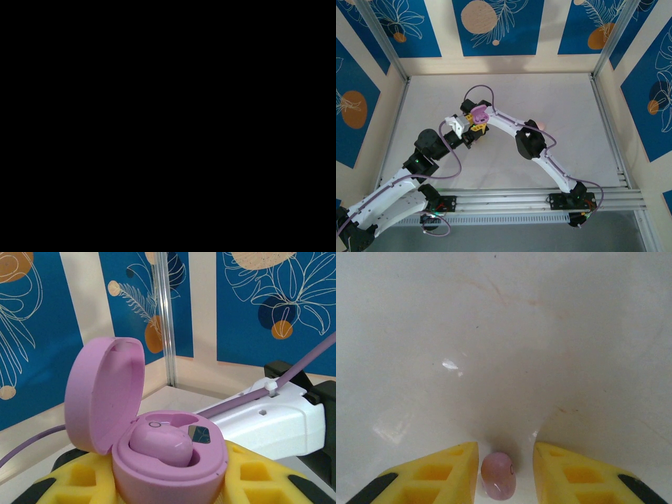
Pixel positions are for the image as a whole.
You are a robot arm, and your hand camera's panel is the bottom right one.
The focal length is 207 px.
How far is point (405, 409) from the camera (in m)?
0.108
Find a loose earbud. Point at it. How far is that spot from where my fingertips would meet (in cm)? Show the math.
Where the fingertips would meet: pixel (506, 451), depth ≈ 9.4 cm
Loose earbud: pixel (497, 475), depth ≈ 8.7 cm
Forward = object depth - fingertip depth = 8.7 - 9.4 = -0.7 cm
Right of the fingertips ≈ -0.3 cm
Down from the fingertips ≈ 0.8 cm
Total distance = sqrt(forward^2 + right^2 + down^2) = sqrt((-0.7)^2 + (-0.3)^2 + 0.8^2) = 1.1 cm
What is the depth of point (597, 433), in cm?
8.1
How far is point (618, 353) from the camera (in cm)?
6.9
